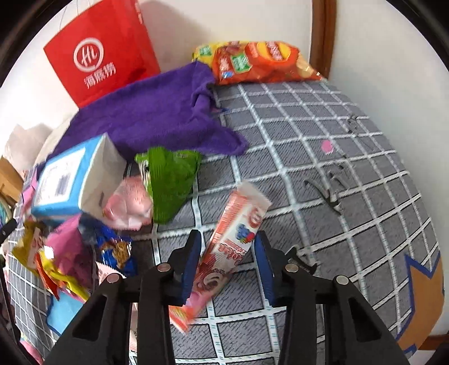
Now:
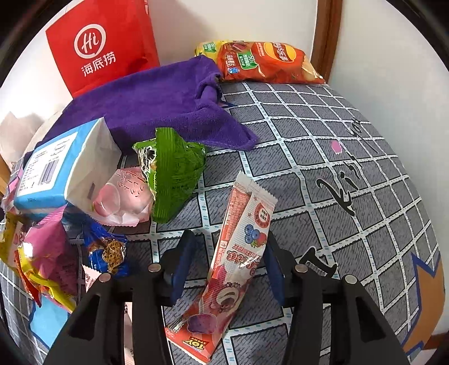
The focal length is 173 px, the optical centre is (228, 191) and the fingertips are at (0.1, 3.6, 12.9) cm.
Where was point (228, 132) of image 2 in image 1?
[218, 140]
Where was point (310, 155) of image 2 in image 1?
[298, 157]
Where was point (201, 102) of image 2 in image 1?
[193, 114]
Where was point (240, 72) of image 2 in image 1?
[234, 75]
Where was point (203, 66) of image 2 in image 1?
[199, 73]
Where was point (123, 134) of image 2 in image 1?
[126, 147]
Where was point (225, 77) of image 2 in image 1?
[220, 81]
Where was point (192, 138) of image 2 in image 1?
[186, 147]
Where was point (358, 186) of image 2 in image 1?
[348, 185]
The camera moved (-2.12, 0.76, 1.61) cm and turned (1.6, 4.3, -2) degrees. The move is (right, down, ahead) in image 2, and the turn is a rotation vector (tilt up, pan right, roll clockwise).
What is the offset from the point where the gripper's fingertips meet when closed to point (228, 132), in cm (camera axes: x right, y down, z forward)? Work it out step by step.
Same point in image 1: (218, 140)
Lens distortion: small
With the camera's turn undone = (218, 140) rotated by (-1.6, -4.3, 2) degrees = (207, 144)
Shift in x = 207 - 228 = -21 px
Pixels from centre = 207 - 228 = -21 px
Depth = (focal length · move right - pixels from centre · move ahead) / shift = (173 · (-2.12) - (-21) · 1.61) / (-21) = (-366.76 - (-33.81)) / (-21) = -332.95 / (-21) = 15.9 cm
Right of the camera ≈ 0.0 cm
Down from the camera ≈ -5.6 cm
Offset = (right, down, depth) - fingertips = (0.0, -5.6, 15.9) - (0.1, 3.6, 12.9) = (-0.1, -9.2, 3.0) cm
Would the fingertips close on that exact spot? no
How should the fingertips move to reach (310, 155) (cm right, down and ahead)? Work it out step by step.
Same point in image 1: (298, 157)
Lens distortion: too large to triangulate
Depth by eye ≈ 16.0 cm
Right of the camera ≈ 8.4 cm
Down from the camera ≈ -3.6 cm
Offset = (right, down, depth) - fingertips = (8.4, -3.6, 16.0) - (0.1, 3.6, 12.9) = (8.3, -7.2, 3.1) cm
Would the fingertips close on that exact spot? no
